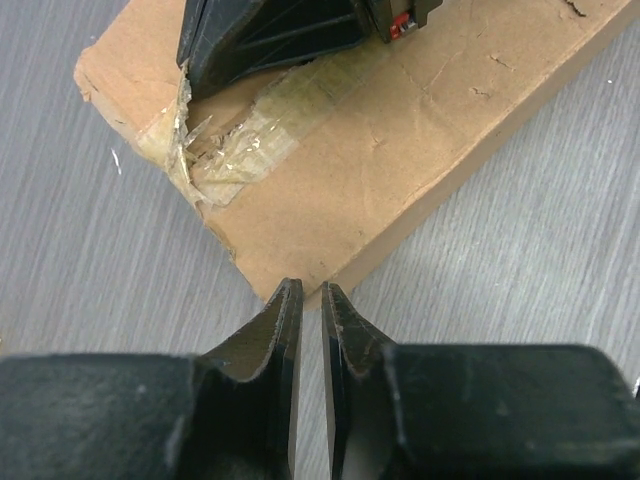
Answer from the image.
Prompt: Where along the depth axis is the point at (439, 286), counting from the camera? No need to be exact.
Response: Approximately 24 centimetres

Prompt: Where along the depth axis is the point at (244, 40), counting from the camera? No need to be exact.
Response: Approximately 14 centimetres

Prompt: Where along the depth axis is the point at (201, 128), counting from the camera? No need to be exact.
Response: Approximately 17 centimetres

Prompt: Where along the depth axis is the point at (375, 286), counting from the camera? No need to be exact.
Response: Approximately 25 centimetres

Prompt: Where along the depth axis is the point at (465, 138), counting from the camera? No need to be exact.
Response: Approximately 15 centimetres

